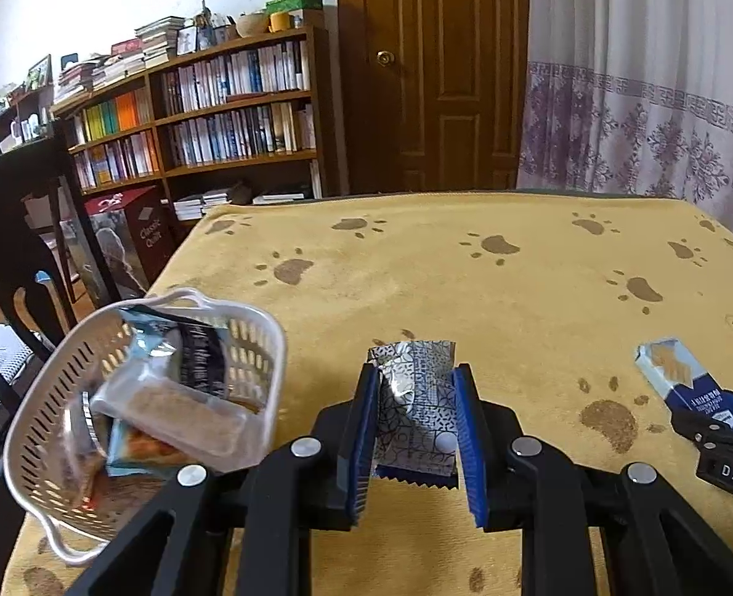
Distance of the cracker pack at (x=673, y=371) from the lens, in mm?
208 mm
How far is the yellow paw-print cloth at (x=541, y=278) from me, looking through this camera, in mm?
343 mm
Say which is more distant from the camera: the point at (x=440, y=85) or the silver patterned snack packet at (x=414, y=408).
The point at (x=440, y=85)
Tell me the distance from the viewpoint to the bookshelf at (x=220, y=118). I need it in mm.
1472 mm
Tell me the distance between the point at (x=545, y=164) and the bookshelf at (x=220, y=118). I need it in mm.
1383 mm
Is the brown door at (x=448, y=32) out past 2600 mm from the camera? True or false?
False
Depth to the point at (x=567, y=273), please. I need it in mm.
347 mm
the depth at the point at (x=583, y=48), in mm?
914 mm
